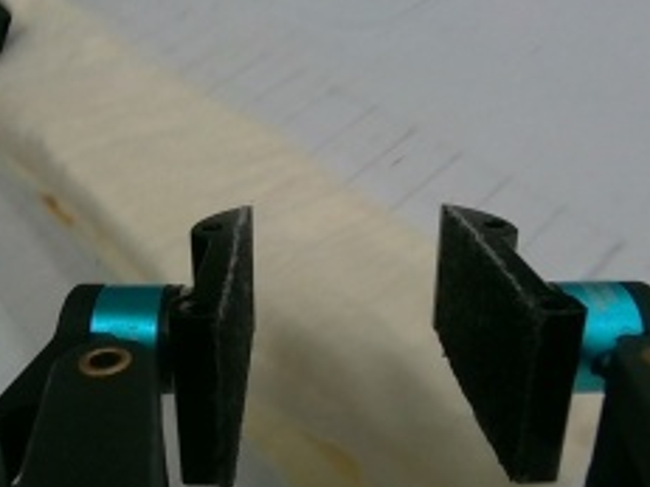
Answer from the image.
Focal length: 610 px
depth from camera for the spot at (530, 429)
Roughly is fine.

8 cm.

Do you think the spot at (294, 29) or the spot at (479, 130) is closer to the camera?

The spot at (479, 130).

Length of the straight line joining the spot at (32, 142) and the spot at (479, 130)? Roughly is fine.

17 cm.

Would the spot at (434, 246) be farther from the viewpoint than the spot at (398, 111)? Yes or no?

No.

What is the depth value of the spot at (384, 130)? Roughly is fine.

22 cm.

